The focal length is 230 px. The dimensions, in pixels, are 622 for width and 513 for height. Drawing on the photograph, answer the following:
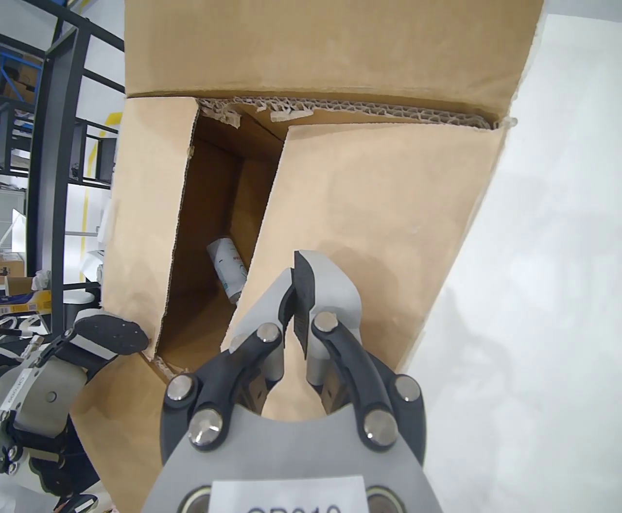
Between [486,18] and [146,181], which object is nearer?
[486,18]

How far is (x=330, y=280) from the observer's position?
0.085 metres

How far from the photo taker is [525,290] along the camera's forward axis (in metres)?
0.198

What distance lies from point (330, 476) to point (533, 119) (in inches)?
11.63

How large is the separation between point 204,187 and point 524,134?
1.178ft

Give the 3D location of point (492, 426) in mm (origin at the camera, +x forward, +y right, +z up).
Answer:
(212, 187, -167)

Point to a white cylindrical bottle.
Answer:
[227,273]

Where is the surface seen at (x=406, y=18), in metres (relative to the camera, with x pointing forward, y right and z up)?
(0.092, 0.046, 0.104)

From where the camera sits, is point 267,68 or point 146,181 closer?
point 267,68

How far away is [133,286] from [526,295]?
366 millimetres

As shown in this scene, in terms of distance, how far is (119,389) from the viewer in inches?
8.30

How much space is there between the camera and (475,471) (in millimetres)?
218

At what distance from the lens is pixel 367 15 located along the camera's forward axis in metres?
0.099

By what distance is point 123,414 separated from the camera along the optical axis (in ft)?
0.659

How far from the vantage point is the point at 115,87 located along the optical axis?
0.782 meters

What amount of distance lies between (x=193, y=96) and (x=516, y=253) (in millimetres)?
306

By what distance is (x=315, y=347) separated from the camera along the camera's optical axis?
7.7 centimetres

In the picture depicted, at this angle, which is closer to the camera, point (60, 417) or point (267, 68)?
point (267, 68)
